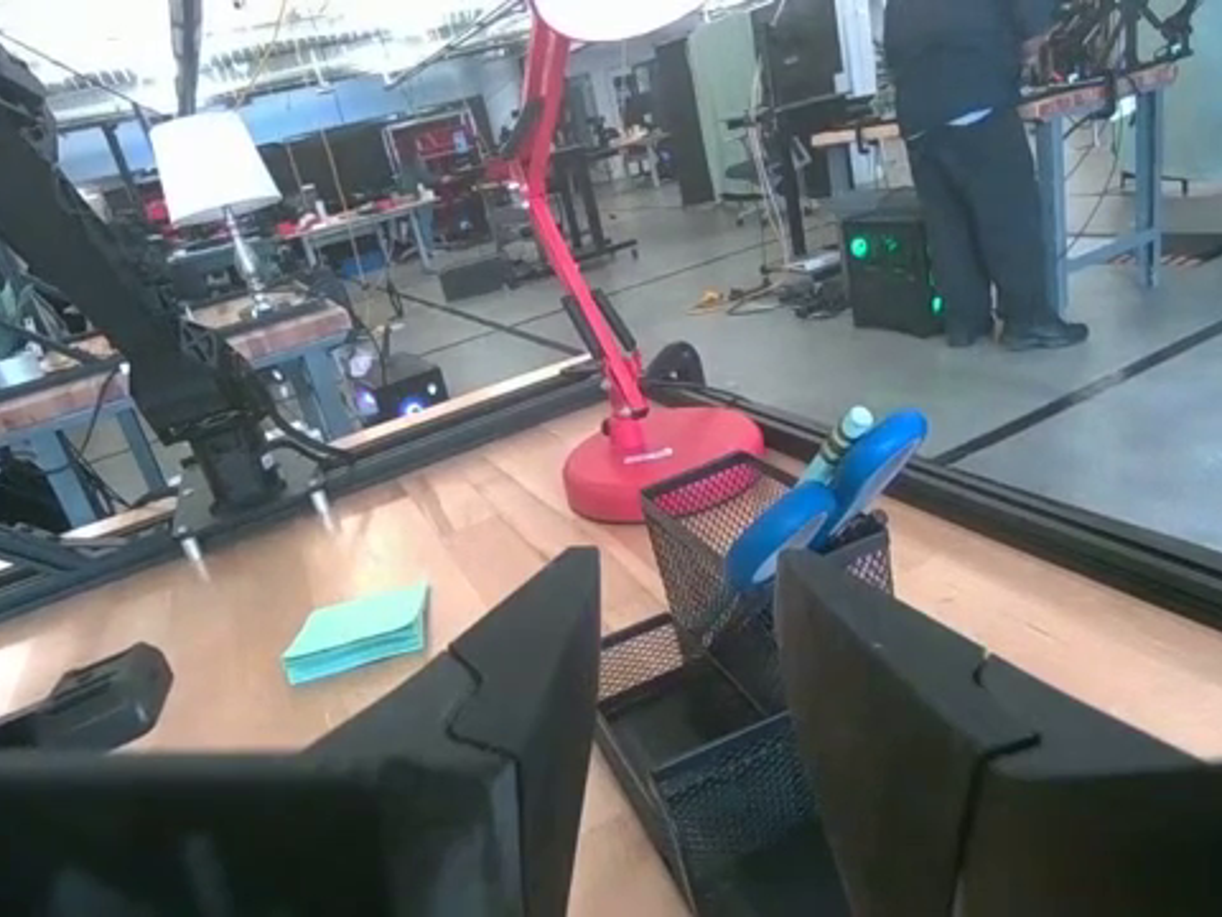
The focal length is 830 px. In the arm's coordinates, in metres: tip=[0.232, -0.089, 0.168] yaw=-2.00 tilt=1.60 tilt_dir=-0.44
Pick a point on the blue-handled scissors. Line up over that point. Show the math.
Blue-handled scissors: at (849, 497)
Where the gripper would land: below the image
Gap right in the image ≈ 0.045 m
Gap up in the image ≈ 0.127 m
Image right, in the arm's axes = (cos(yaw), sin(yaw)) = (cos(-2.00), sin(-2.00)) = (-0.416, -0.909)
Image up, in the arm's axes = (-sin(yaw), cos(yaw)) = (0.909, -0.416)
Move = gap right × image right + gap up × image up = 0.045 × (-0.416, -0.909) + 0.127 × (0.909, -0.416) = (0.097, -0.094) m
New position = tip + move = (0.232, -0.089) + (0.097, -0.094) = (0.329, -0.183) m
Distance to move = √(0.097² + (-0.094)²) = 0.135 m
Lined up already (within 0.02 m)? 0.135 ≥ 0.02, so no
